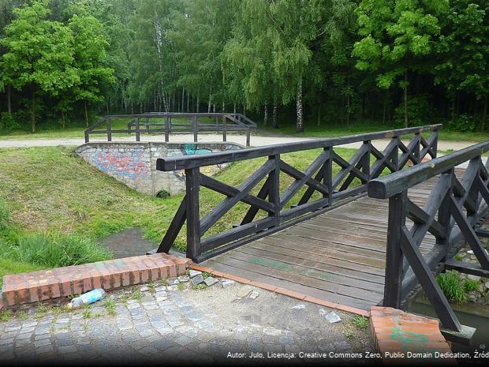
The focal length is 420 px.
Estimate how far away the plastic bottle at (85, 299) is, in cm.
317.8
